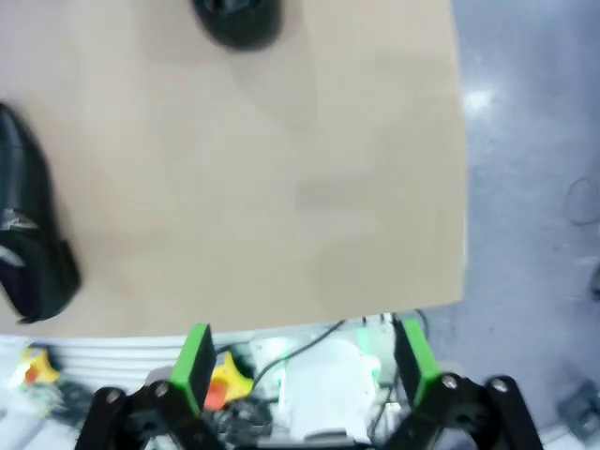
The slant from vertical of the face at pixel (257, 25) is 16°.
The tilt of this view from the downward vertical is 21°.
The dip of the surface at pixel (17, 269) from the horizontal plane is 31°.
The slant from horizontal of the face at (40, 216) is 86°.
